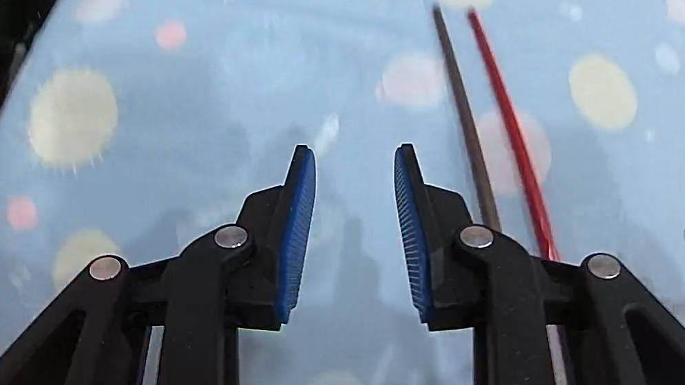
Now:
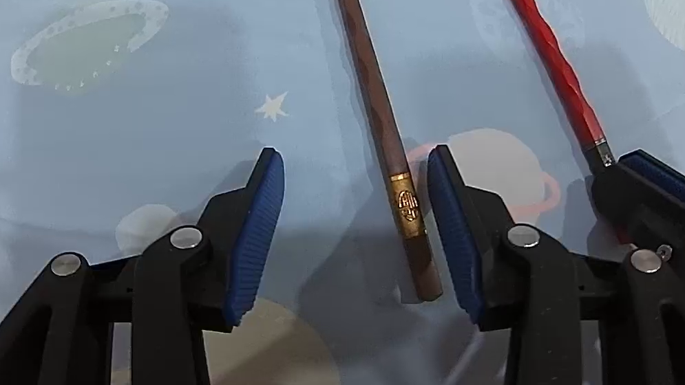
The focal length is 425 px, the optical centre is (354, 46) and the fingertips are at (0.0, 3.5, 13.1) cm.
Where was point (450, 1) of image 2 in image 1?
[559, 216]
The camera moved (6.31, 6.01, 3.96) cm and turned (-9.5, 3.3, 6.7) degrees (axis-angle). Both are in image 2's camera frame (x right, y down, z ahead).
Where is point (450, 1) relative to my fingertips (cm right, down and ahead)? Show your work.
Match in image 1: (559, 216)
Lens distortion: too large to triangulate
Depth ≈ 16.0 cm
Right of the camera = (x - centre x) × depth / focal length = (450 - 354) × 16.0 / 425 = 3.6 cm
Down from the camera = (y - centre y) × depth / focal length = (1 - 46) × 16.0 / 425 = -1.7 cm
From the fingertips = (right, down, depth) - fingertips = (3.6, -1.7, 16.0) - (0.0, 3.5, 13.1) = (3.6, -5.2, 2.9) cm
Between the fingers? no
